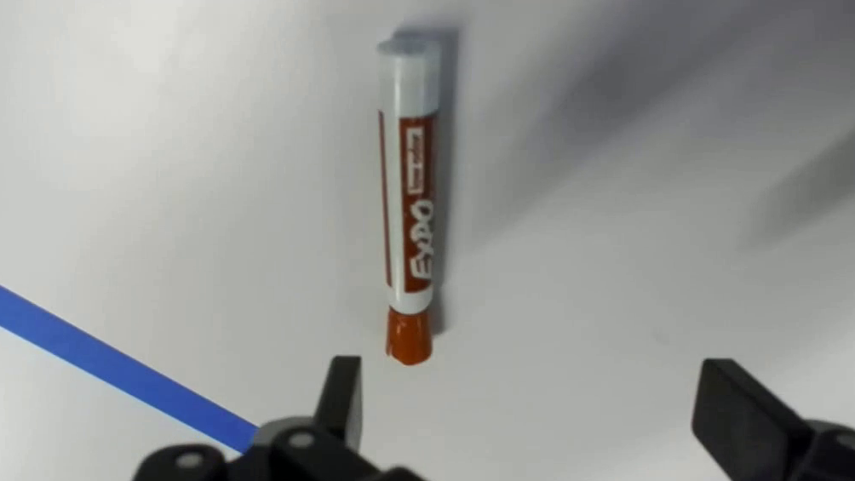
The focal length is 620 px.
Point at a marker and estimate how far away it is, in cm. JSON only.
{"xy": [409, 56], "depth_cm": 18.2}
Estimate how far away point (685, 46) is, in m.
0.179
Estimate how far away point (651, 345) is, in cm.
24.9
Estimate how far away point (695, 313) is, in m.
0.238
